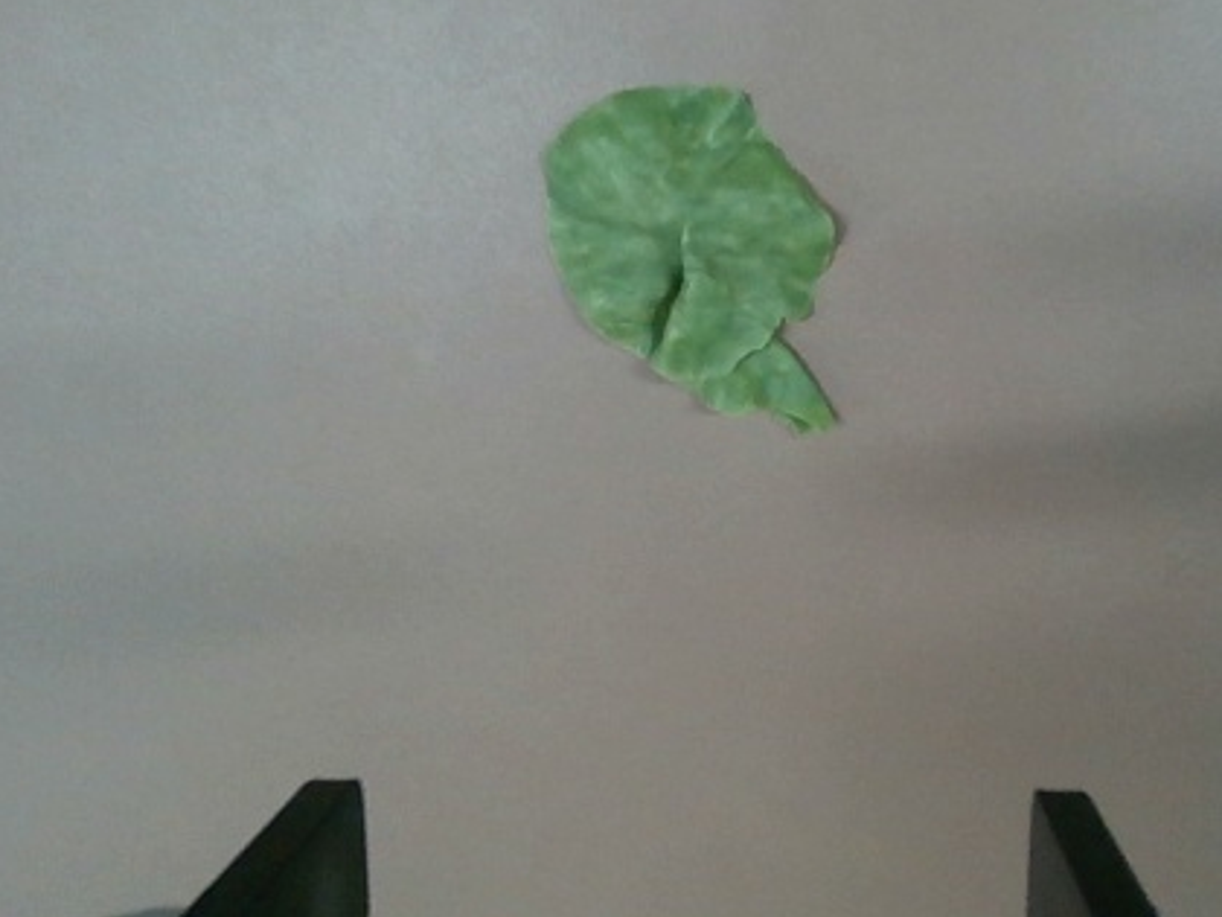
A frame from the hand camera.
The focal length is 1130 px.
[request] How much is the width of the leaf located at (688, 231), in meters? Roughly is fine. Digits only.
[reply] 0.10
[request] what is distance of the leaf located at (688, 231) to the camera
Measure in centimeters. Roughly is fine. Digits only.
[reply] 42
